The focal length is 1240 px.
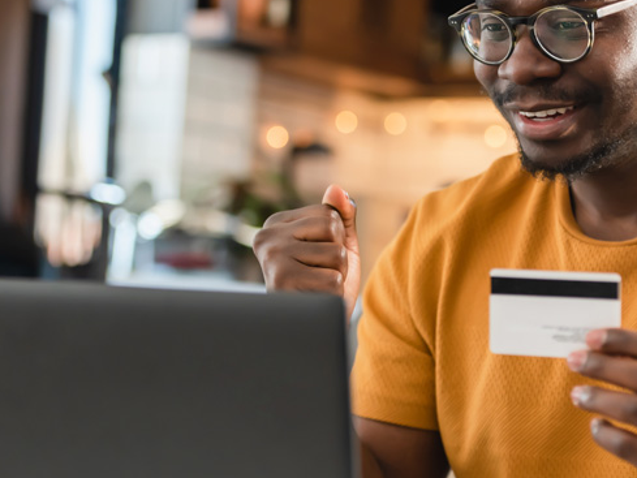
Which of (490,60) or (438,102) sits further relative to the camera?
(438,102)

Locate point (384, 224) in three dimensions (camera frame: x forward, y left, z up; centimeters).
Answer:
(521, -28, 6)

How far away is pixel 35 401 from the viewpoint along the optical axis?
0.67 meters

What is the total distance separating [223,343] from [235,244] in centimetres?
335

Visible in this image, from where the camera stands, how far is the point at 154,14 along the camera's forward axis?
428 cm

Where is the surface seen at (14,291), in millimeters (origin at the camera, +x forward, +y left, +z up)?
(668, 161, -28)

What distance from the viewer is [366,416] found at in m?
1.28

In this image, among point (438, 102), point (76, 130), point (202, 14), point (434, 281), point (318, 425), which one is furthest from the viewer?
point (438, 102)

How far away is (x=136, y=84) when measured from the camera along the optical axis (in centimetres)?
431

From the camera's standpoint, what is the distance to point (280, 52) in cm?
440

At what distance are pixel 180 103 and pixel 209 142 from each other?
0.19 meters

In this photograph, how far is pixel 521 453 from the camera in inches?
45.4

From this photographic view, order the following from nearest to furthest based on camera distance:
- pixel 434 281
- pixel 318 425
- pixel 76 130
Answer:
pixel 318 425, pixel 434 281, pixel 76 130

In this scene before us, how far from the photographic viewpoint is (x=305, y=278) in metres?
1.05

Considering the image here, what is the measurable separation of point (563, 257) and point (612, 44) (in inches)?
8.3

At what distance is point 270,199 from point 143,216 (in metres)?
0.46

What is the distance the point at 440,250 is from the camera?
1.30m

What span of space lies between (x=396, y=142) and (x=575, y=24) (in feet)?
14.2

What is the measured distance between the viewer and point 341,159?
5.19 meters

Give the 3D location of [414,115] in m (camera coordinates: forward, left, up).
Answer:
(5.43, -0.42, 0.54)

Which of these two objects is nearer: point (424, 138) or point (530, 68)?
point (530, 68)

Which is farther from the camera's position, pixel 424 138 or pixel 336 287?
pixel 424 138

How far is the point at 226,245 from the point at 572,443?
2920 millimetres
